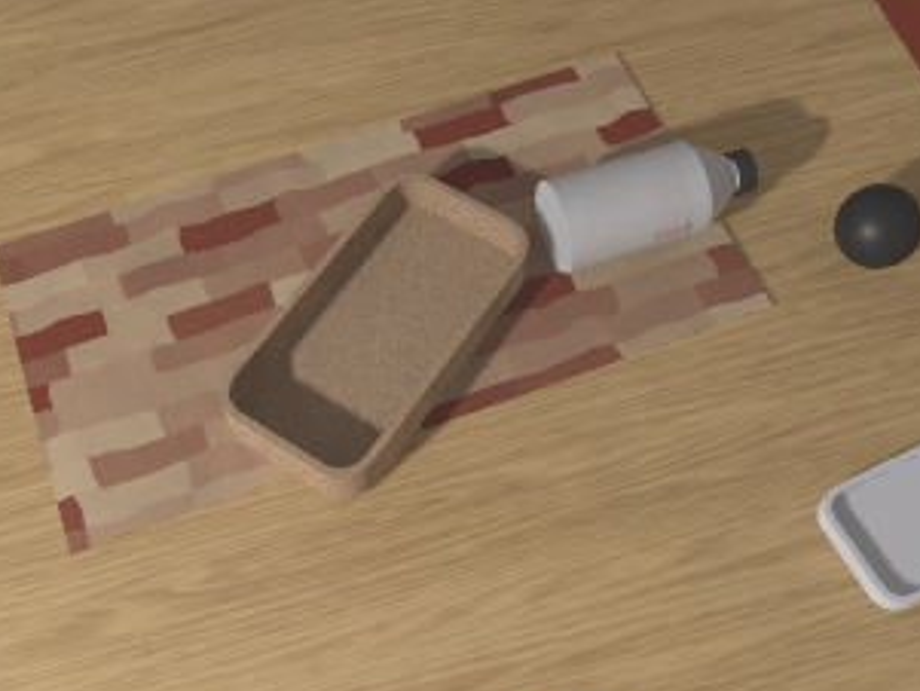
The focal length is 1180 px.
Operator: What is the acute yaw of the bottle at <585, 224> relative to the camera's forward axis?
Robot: 68°
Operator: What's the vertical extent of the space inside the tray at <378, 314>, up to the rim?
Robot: 3 centimetres
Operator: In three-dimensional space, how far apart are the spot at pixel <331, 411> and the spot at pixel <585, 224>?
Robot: 20 centimetres
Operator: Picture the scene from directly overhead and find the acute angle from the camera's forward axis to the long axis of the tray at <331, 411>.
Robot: 31°
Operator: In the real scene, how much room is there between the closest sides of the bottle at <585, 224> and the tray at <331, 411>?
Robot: 2 centimetres
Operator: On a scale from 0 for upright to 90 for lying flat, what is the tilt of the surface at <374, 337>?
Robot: 90°
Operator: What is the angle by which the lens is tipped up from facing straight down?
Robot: 30°
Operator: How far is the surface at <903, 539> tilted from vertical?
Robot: 90°
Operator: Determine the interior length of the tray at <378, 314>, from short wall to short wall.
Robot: 21 centimetres
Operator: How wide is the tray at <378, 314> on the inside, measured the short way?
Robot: 10 centimetres
